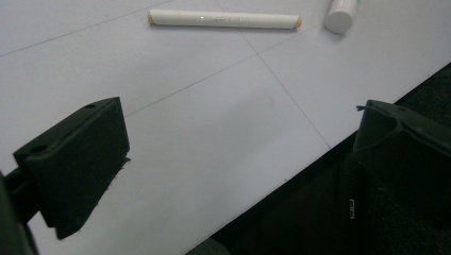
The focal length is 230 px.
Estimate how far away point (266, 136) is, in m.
0.19
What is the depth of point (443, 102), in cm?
22.2
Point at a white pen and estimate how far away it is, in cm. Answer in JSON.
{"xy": [162, 17], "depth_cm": 20.8}
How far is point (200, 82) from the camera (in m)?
0.20
